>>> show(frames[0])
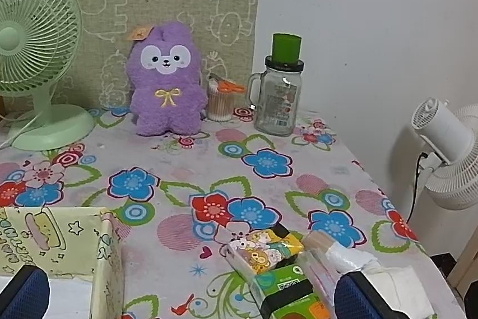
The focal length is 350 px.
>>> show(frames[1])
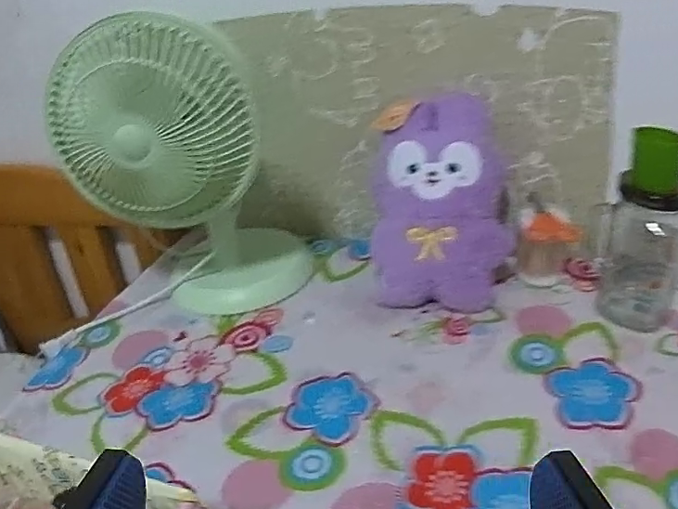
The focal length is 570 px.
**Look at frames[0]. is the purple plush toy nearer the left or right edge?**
Left

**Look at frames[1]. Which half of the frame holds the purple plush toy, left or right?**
Right

